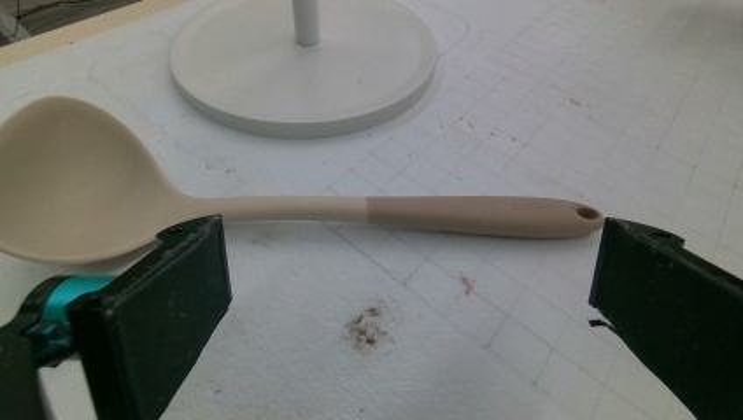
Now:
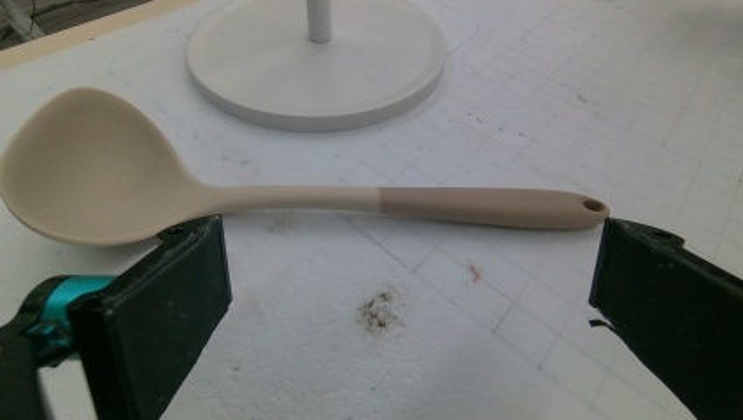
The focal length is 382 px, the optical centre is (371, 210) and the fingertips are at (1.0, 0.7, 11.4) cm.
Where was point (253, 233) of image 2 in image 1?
[237, 246]
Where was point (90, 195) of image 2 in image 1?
[64, 209]
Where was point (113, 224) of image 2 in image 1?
[88, 240]
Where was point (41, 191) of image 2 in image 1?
[9, 207]
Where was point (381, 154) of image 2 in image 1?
[370, 162]
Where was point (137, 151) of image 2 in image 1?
[115, 161]
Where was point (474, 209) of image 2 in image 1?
[465, 218]
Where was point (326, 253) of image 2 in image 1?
[313, 266]
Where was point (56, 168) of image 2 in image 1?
[27, 182]
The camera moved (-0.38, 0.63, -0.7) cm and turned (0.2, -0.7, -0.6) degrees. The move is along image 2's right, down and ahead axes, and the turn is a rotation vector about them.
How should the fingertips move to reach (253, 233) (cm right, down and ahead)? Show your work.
In image 1: (237, 246)
Lens distortion: small
Corrected for the turn = (237, 246) rotated by (-0.2, 0.7, 0.6) degrees = (242, 246)
Shift in y = 246 - 233 = 13 px
Pixels from centre = 246 - 210 = 36 px
Depth = (focal length * move down - pixels from centre * move ahead) / shift = (382 * 0.63 - 36 * (-0.7)) / 13 = (240.66 - (-25.2)) / 13 = 265.86 / 13 = 20.5 cm
Right of the camera = (x - centre x) * depth / focal length = (253 - 371) * 20.5 / 382 = -6.3 cm
Down from the camera = (y - centre y) * depth / focal length = (233 - 210) * 20.5 / 382 = 1.2 cm
From the fingertips = (right, down, depth) - fingertips = (-6.3, 1.2, 20.5) - (1.0, 0.7, 11.4) = (-7.3, 0.5, 9.1) cm
If I closed now, would that point be between the fingertips? no
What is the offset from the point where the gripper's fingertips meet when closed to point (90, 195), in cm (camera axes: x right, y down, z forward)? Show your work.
In image 1: (64, 209)
Lens distortion: small
Corrected for the turn = (64, 209) rotated by (-0.2, 0.7, 0.6) degrees = (72, 207)
Shift in x = 72 - 90 = -18 px
Pixels from centre = 72 - 371 = -299 px
Depth = (focal length * move right - pixels from centre * move ahead) / shift = (382 * (-0.38) - (-299) * (-0.7)) / (-18) = (-145.16 - 209.3) / (-18) = -354.46 / (-18) = 19.7 cm
Right of the camera ~ -14.7 cm
Down from the camera ~ -0.8 cm
From the fingertips = (right, down, depth) - fingertips = (-14.7, -0.8, 19.7) - (1.0, 0.7, 11.4) = (-15.7, -1.5, 8.3) cm
If I closed now, would that point be between the fingertips? no
